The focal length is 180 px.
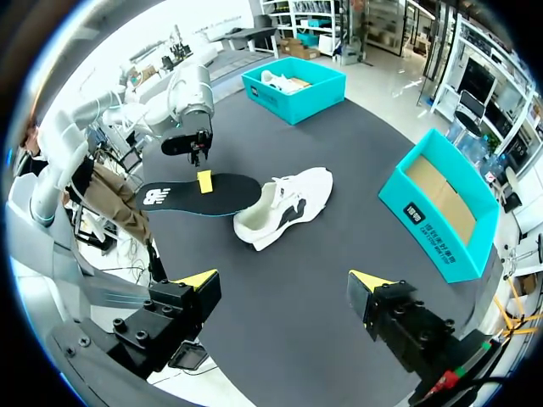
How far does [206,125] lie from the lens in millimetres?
316

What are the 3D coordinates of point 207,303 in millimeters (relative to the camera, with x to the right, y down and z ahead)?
(-45, 56, 86)

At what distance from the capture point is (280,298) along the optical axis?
0.395 metres

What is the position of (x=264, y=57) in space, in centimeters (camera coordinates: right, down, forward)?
(-17.3, -125.5, 107.5)

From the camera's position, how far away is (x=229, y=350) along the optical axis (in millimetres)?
345

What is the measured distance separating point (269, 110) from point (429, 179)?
2.248ft

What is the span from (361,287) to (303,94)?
62.2 centimetres

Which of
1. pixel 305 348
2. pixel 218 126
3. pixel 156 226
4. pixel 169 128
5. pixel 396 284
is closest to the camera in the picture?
pixel 396 284

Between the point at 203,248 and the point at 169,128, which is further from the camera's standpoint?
the point at 203,248

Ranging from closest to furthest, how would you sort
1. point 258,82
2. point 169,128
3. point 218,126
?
1. point 169,128
2. point 258,82
3. point 218,126

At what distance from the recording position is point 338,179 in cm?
50.5

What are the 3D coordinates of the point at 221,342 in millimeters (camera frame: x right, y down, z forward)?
(-170, 358, 356)

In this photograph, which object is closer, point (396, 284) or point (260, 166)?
point (396, 284)

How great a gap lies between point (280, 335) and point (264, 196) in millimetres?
344

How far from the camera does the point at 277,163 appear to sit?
1.824 feet

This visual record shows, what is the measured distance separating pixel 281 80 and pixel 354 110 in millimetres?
335

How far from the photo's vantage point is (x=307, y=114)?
0.613 meters

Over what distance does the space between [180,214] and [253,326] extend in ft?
1.381

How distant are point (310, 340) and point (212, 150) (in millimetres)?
705

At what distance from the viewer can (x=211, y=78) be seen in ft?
3.337

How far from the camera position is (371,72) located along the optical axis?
217.7 centimetres

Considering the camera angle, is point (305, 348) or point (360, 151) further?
point (360, 151)

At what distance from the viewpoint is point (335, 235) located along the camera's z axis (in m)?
0.441
